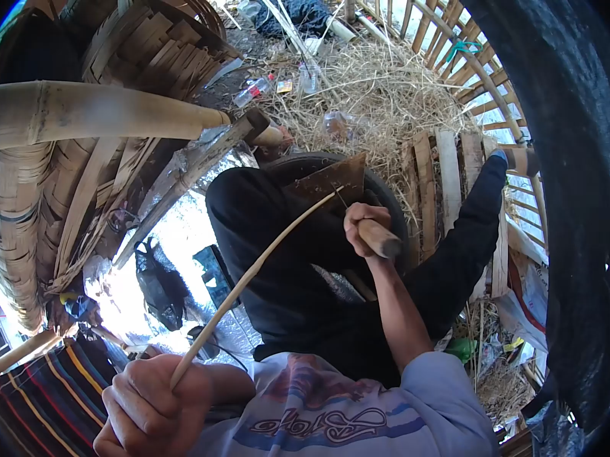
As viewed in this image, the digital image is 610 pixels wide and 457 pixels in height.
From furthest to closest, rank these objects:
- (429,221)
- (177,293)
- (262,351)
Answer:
(429,221) > (177,293) > (262,351)

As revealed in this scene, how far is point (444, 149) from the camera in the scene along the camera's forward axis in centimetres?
63.1

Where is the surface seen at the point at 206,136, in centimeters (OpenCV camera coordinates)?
(-22.0, -20.5, 46.2)

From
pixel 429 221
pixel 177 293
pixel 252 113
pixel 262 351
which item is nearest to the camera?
pixel 262 351

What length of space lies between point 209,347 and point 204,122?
602 mm

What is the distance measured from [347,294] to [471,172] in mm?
588

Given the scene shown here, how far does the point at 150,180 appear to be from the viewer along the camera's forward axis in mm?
598

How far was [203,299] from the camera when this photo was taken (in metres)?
0.60

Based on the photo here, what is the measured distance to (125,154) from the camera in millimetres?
390

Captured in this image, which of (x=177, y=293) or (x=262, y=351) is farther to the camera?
(x=177, y=293)

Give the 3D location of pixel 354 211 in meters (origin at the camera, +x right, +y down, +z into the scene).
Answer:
(0.081, -0.028, 0.374)

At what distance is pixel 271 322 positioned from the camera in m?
0.42

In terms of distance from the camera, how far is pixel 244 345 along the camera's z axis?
23.58 inches

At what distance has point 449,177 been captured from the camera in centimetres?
63.8

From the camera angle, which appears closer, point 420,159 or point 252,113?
point 252,113

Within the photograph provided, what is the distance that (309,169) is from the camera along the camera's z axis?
2.245ft

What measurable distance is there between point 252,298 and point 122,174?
43.0 cm

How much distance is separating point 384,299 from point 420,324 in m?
0.08

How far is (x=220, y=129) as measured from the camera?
18.44 inches

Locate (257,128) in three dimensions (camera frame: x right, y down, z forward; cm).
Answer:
(-10.6, -22.4, 48.5)

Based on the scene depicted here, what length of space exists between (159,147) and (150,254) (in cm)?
33.7

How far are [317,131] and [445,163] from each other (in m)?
0.52
